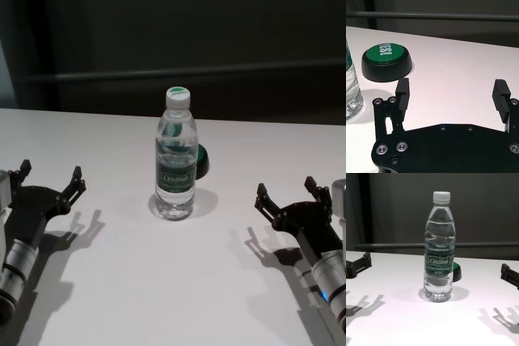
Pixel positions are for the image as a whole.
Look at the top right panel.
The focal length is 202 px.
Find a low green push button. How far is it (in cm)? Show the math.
Position in the image: (386, 61)
Endpoints: (361, 62), (411, 62)
Span in the image = 411 - 361 = 50 px
True span ≈ 8.3 cm
Distance from the camera = focal length · true span / span in the image = 202 · 8.3 / 50 = 33.5 cm
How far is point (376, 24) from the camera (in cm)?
104.3
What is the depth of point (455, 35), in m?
1.00
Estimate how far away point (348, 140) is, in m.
0.24
